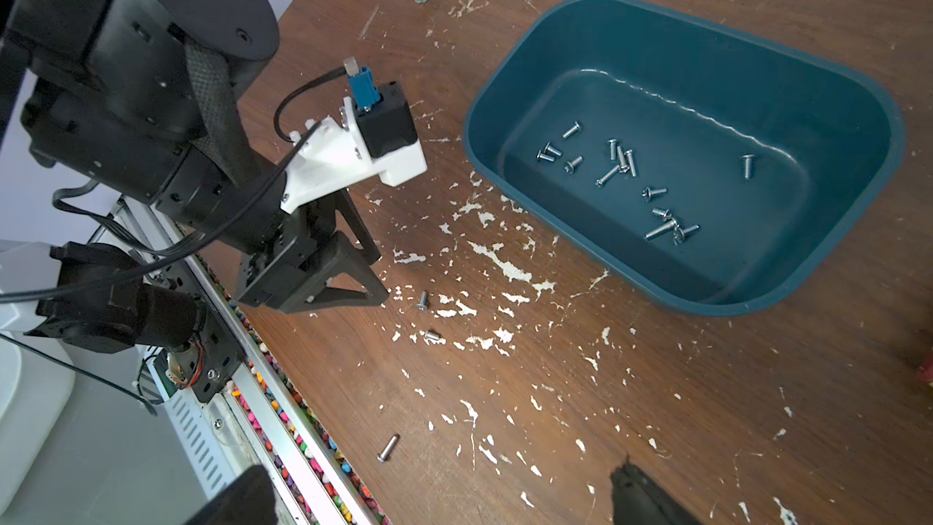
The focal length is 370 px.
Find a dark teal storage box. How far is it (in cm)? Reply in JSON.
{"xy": [703, 95], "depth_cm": 28.5}
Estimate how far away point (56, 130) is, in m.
0.147
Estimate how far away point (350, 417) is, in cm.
34.5
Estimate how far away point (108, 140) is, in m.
0.156
